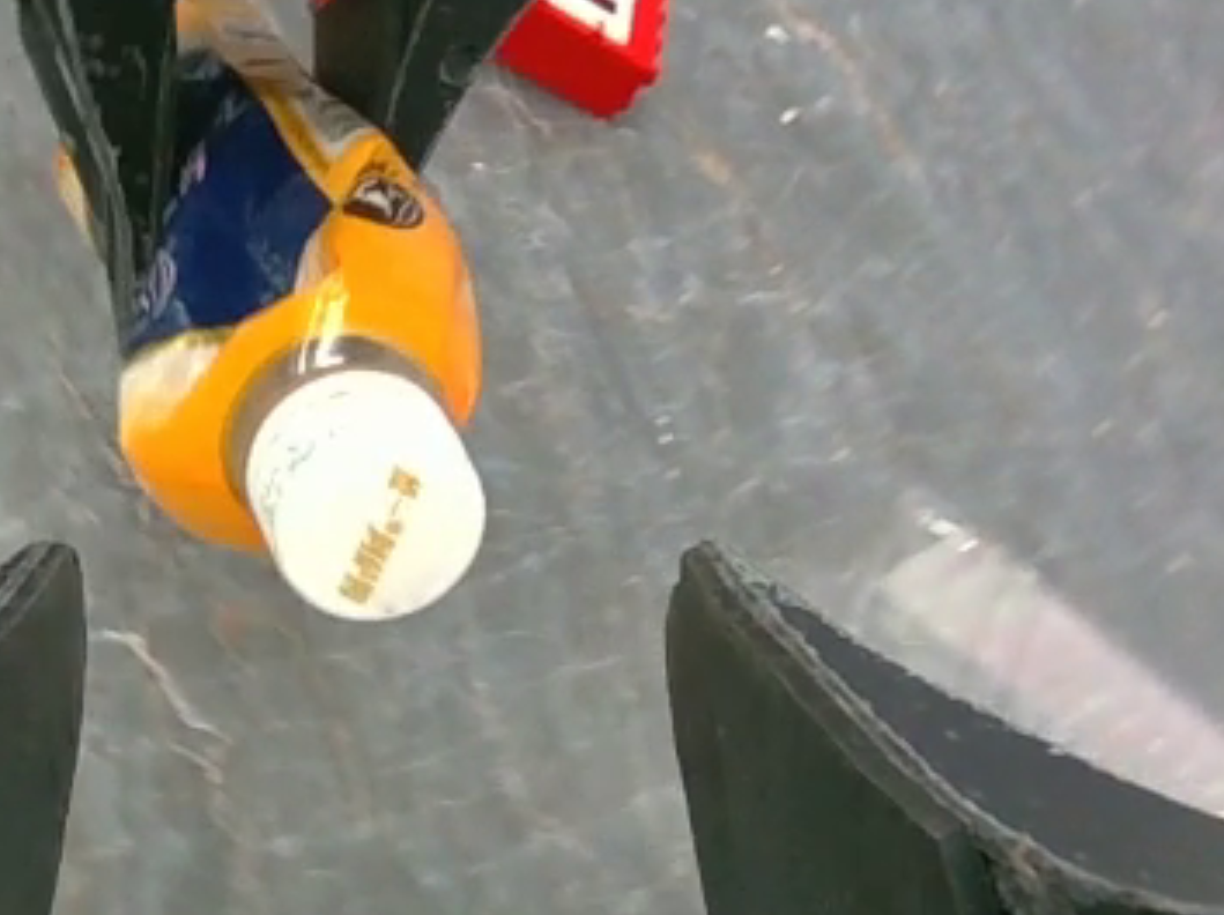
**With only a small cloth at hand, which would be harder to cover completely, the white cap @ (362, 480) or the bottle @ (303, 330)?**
The bottle

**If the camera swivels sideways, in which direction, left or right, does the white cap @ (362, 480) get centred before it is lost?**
Left

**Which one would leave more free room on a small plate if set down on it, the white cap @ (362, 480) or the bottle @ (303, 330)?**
The white cap

